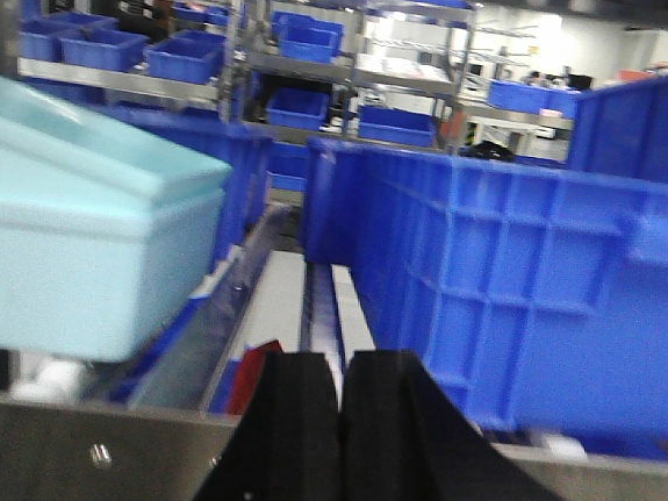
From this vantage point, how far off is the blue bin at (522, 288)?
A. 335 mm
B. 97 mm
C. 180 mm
A

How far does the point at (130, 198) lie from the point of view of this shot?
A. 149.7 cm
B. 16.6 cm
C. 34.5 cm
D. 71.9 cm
C

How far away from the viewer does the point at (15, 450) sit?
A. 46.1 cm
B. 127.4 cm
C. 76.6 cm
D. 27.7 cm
D

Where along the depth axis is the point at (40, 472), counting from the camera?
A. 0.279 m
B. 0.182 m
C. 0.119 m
A

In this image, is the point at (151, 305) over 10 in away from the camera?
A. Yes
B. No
A

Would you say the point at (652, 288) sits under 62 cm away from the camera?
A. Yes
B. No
A

